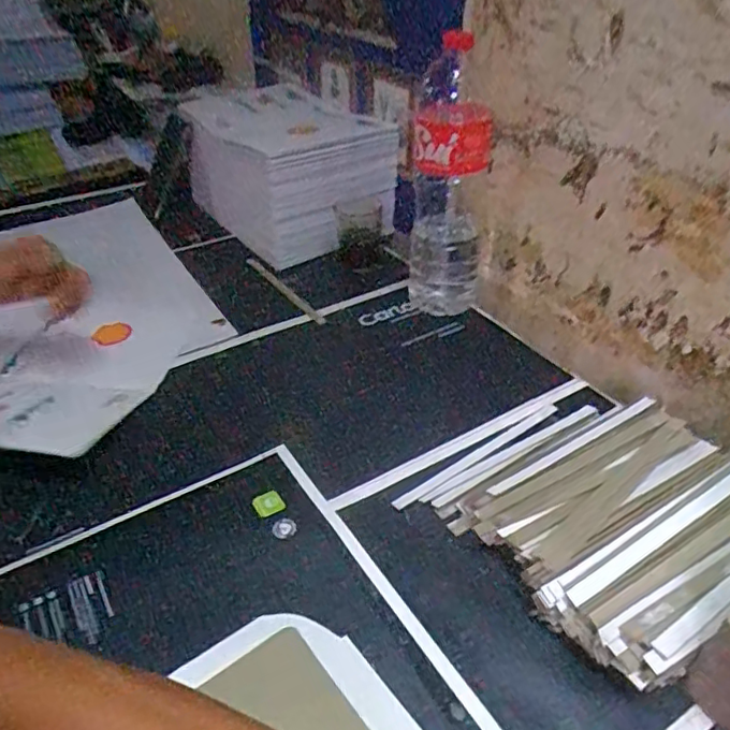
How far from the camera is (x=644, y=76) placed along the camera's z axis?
0.58 metres

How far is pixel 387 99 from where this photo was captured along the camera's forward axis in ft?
2.76

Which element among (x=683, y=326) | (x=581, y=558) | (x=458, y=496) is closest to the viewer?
(x=581, y=558)

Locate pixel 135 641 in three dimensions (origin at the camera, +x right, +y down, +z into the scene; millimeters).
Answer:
(-172, 208, 465)

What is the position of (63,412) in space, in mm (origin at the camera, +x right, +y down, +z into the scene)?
(-294, 47, 605)

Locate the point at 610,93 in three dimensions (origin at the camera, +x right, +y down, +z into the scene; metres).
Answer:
(0.240, -0.265, 0.607)

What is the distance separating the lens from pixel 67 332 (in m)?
0.73

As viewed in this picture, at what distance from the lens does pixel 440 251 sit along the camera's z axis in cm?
75.3

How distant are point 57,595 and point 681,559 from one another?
0.47m

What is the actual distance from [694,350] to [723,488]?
193 mm

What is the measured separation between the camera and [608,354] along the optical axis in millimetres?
721

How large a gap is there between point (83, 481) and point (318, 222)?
46.7cm

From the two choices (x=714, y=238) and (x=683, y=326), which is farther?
(x=683, y=326)

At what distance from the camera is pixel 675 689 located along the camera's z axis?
416 mm

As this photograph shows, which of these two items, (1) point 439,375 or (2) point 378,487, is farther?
(1) point 439,375

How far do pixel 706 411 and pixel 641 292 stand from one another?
14.0cm

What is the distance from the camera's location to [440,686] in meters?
0.42

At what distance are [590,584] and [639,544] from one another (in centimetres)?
5.3

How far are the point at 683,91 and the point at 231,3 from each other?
1.524ft

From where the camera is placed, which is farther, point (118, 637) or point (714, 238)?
point (714, 238)

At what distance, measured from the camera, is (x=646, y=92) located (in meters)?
0.58

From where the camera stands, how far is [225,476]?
578 millimetres

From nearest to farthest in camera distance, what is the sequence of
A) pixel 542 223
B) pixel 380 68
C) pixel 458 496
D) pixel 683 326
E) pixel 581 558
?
1. pixel 581 558
2. pixel 458 496
3. pixel 683 326
4. pixel 542 223
5. pixel 380 68
